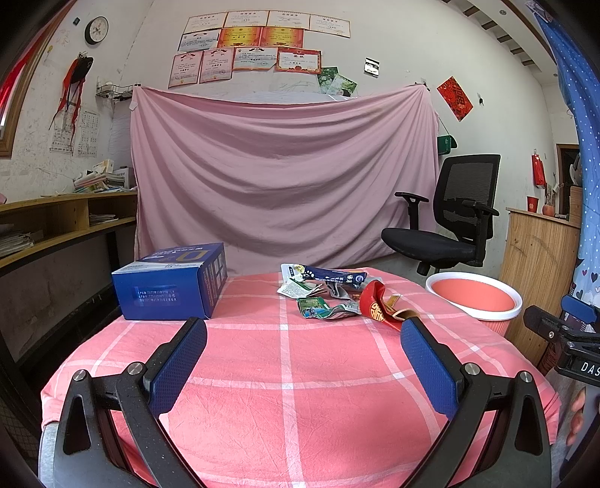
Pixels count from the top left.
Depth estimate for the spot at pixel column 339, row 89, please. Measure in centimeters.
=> 109.7 cm
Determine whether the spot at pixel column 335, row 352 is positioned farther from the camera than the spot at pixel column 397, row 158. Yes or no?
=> No
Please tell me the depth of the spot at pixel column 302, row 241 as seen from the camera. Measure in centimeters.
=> 120.5 cm
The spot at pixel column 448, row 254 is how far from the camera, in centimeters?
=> 75.3 cm
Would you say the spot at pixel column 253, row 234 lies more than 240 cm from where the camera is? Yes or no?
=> No
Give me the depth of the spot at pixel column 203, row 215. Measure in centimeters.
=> 108.4 cm
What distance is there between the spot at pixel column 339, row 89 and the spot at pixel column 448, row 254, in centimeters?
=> 108.9 cm
